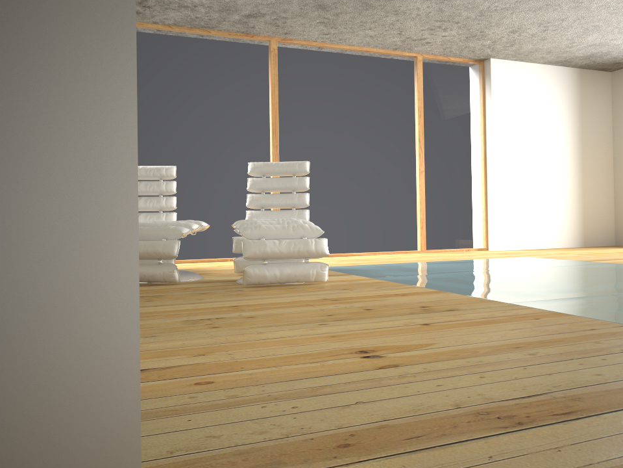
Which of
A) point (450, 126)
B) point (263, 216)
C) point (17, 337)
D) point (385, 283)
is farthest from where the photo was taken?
point (450, 126)

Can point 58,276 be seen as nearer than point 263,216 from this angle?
Yes

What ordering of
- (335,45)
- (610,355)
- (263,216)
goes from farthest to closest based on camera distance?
(335,45), (263,216), (610,355)

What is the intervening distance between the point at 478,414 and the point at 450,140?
20.7ft

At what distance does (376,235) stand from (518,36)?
2759 millimetres

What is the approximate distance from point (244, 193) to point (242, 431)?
5158 mm

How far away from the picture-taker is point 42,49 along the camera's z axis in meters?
0.49

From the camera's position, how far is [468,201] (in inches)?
287

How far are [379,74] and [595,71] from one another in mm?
3351

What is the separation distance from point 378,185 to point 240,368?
535 centimetres

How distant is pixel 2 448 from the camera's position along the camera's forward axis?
48 centimetres

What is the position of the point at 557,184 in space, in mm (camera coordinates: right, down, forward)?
(3293, -666, 7654)

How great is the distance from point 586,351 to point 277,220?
265cm

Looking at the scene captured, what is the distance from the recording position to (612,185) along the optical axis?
8031 millimetres

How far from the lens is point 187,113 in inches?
235

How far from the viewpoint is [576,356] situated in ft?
5.62

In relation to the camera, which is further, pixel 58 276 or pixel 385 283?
pixel 385 283

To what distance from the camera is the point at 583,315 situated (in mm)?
2411

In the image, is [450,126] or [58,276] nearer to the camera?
[58,276]

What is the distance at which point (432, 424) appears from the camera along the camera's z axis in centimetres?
117

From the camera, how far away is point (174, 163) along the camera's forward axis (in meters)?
5.93

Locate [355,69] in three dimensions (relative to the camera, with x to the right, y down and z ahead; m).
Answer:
(0.51, -1.93, 6.68)

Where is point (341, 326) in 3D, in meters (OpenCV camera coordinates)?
(0.12, 0.36, 2.27)
